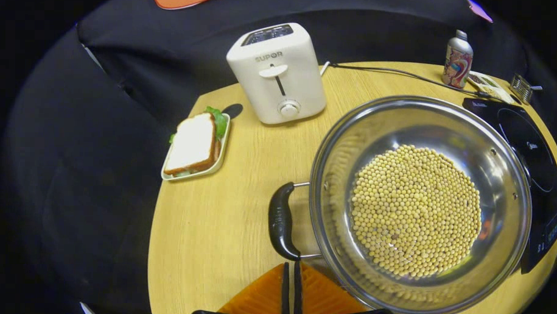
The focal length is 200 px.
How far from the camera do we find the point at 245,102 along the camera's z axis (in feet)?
1.41

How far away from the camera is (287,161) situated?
283 millimetres

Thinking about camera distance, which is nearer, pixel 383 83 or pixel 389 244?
pixel 389 244

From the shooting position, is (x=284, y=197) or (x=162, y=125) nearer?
(x=284, y=197)

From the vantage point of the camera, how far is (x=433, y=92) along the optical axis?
29.6cm

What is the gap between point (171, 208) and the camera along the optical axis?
0.29 metres

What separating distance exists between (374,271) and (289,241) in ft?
0.32

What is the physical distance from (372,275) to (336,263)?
5.3 centimetres

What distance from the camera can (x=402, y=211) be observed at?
0.18 meters

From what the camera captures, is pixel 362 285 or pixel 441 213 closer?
pixel 362 285

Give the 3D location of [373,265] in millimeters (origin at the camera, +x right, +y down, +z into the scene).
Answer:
(95, 122, 150)

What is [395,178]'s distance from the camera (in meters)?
0.21

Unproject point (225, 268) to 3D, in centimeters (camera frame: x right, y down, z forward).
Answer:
(-7.2, 15.7, 20.4)

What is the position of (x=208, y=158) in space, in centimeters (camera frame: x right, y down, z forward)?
(-10.9, 0.1, 29.1)

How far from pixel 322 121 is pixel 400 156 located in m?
0.14

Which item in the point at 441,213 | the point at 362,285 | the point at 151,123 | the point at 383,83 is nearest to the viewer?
the point at 362,285

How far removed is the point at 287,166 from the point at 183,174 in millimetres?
183

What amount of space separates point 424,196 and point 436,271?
0.10 meters

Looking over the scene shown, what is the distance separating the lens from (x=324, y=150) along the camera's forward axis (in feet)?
0.62

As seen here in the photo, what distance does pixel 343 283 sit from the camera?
0.374 ft

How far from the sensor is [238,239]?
0.23 m

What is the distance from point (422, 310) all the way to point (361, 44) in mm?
638

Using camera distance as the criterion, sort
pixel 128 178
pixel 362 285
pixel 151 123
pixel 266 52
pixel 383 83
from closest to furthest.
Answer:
pixel 362 285 < pixel 266 52 < pixel 383 83 < pixel 128 178 < pixel 151 123
